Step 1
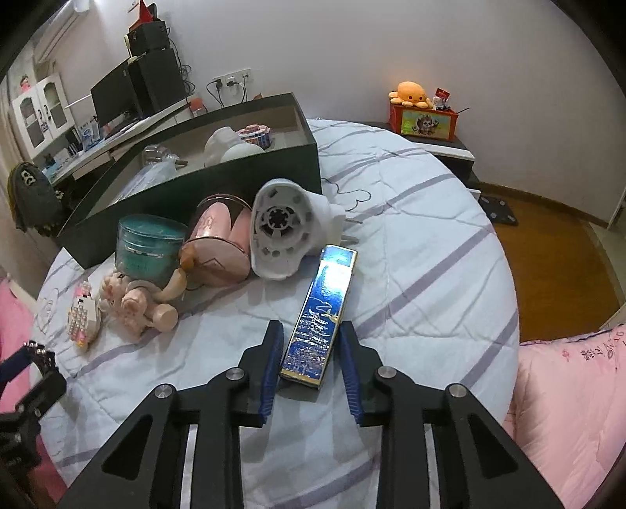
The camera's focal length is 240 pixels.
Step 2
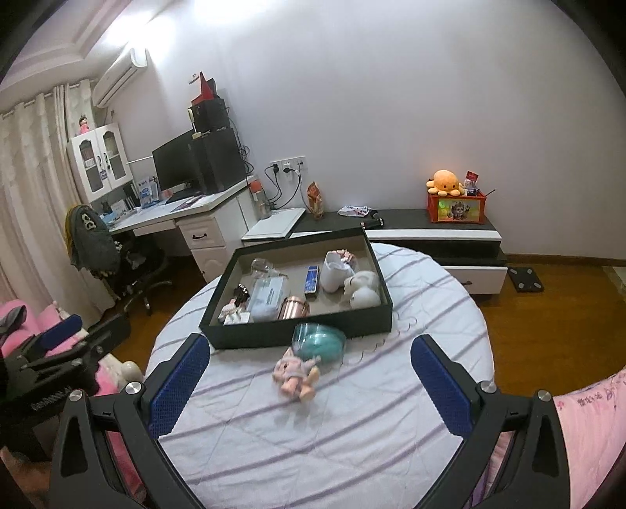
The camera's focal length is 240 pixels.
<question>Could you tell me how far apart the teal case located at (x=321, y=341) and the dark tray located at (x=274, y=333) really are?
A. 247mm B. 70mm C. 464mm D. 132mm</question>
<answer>B.</answer>
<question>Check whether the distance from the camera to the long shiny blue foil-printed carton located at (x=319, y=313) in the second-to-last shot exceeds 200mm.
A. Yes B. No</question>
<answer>B.</answer>
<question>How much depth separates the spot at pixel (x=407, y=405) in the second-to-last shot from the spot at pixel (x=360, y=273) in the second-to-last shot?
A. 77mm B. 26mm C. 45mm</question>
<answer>A.</answer>
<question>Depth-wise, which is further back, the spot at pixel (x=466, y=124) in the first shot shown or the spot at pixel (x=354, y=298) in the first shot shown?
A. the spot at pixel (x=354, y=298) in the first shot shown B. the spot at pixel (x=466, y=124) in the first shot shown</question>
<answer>B.</answer>
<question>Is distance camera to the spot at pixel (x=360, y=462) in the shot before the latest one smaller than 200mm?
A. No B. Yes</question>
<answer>B.</answer>
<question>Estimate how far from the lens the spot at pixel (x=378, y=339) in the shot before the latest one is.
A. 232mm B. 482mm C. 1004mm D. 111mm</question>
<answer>D.</answer>
